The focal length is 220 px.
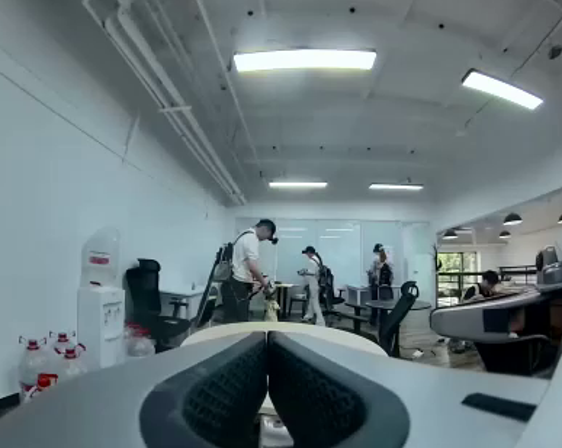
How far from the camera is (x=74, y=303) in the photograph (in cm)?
145.1

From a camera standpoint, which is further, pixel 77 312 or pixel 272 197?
pixel 272 197

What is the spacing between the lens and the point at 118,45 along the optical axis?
4.397 ft

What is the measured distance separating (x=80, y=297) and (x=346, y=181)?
642.1 cm

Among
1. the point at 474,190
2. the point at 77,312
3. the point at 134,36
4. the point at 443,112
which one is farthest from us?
the point at 474,190

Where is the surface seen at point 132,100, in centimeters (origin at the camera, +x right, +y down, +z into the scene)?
(-182.2, -154.9, 219.6)

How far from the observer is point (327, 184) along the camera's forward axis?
6.35 metres

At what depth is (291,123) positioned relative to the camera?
440.1 centimetres

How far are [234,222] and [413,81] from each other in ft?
17.38

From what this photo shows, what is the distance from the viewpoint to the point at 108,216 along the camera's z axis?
1.96m

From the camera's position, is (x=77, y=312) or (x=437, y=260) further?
(x=437, y=260)

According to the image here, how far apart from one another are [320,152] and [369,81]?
237.6cm

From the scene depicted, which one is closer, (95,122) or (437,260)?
(95,122)

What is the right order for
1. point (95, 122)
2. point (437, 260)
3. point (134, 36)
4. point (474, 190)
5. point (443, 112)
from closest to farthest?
1. point (134, 36)
2. point (95, 122)
3. point (443, 112)
4. point (474, 190)
5. point (437, 260)

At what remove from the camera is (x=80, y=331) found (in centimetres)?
141.8

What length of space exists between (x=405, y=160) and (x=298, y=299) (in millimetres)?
4641

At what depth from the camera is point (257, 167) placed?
6009 mm

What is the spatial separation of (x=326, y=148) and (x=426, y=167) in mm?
3136

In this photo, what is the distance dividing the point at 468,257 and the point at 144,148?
26.686 ft

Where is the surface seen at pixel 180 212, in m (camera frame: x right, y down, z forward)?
(-1.773, -0.209, 3.673)

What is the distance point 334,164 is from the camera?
5.96 meters

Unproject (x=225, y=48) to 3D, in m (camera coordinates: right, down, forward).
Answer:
(-0.711, -2.362, 2.437)

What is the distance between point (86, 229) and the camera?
165.5cm
